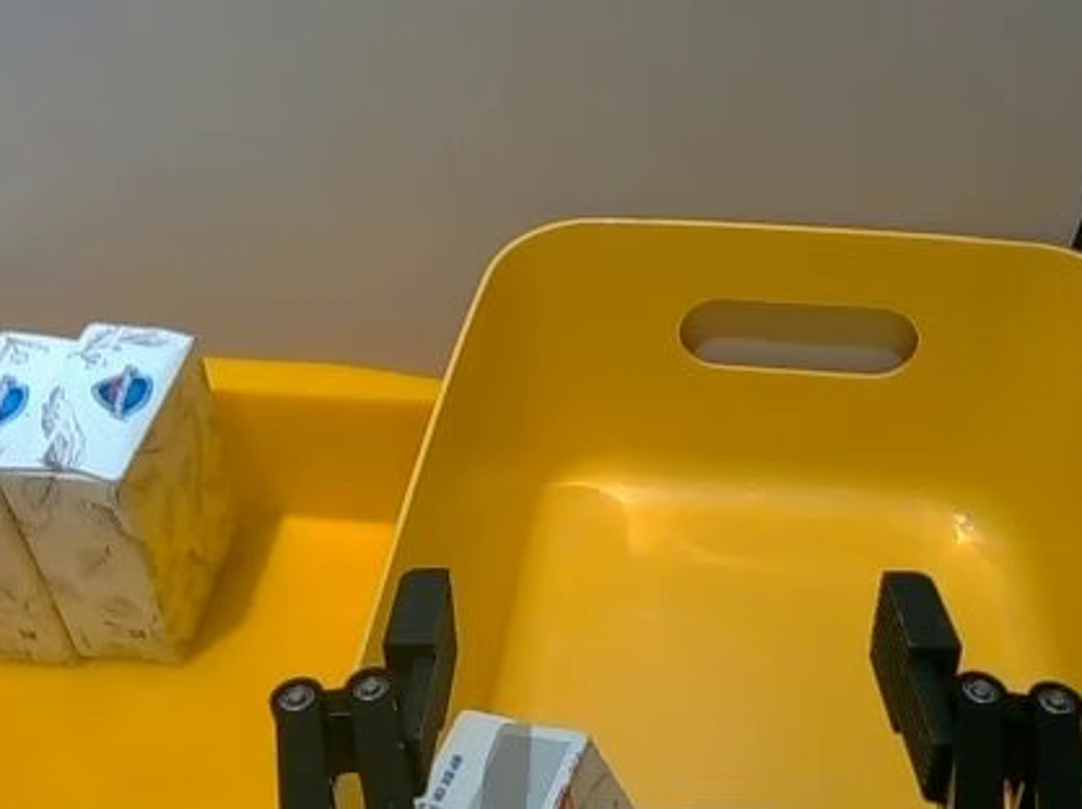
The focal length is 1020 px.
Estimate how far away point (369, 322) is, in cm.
37.5
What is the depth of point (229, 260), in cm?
36.0
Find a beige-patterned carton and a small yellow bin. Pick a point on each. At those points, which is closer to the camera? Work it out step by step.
Beige-patterned carton: pixel (118, 488), depth ≈ 27.6 cm
Small yellow bin: pixel (665, 522), depth ≈ 39.0 cm
Depths: 27.6 < 39.0
Closer to the camera: beige-patterned carton
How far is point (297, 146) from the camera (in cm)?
32.3
